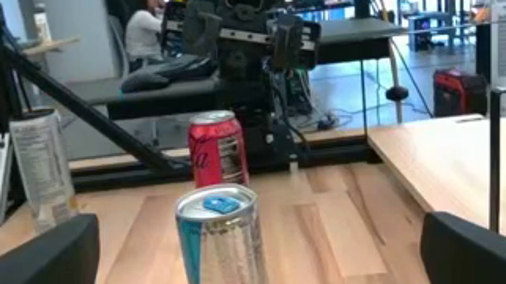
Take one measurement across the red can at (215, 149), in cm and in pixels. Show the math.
Real span ≈ 6.4 cm
Endpoints: (190, 152), (244, 146)
Apparent span = √((244 - 190)² + (152 - 146)²) = 54 px
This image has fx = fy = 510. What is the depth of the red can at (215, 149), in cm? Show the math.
Distance = focal length × real span / apparent span = 510 × 6.4 / 54 = 60.4 cm
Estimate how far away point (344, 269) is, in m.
0.484
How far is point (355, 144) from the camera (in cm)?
80.0
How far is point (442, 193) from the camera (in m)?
0.511
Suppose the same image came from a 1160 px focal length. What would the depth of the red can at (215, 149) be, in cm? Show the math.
Distance = focal length × real span / apparent span = 1160 × 6.4 / 54 = 137.5 cm
